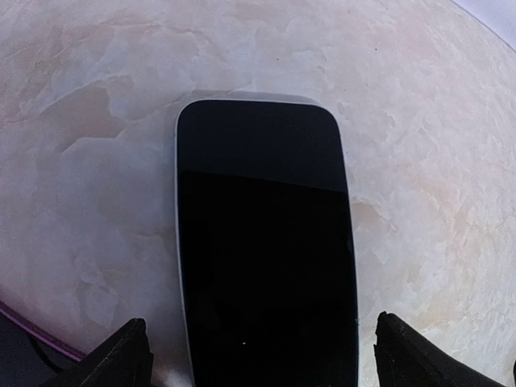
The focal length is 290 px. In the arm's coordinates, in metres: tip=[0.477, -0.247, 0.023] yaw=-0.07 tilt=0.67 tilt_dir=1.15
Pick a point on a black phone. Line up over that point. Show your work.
Black phone: at (268, 260)
Where the gripper would land: (255, 326)
Gap right in the picture ≈ 0.005 m
Gap up in the picture ≈ 0.027 m
Picture right, in the arm's axes = (cos(yaw), sin(yaw)) = (cos(-0.07), sin(-0.07)) = (0.998, -0.070)
Picture up, in the arm's axes = (-sin(yaw), cos(yaw)) = (0.070, 0.998)
Move = gap right × picture right + gap up × picture up = 0.005 × (0.998, -0.070) + 0.027 × (0.070, 0.998) = (0.007, 0.027) m
New position = tip + move = (0.477, -0.247) + (0.007, 0.027) = (0.484, -0.220) m
Distance to move = √(0.007² + 0.027²) = 0.028 m
Already lined up (within 0.02 m)? 0.028 ≥ 0.02, so no
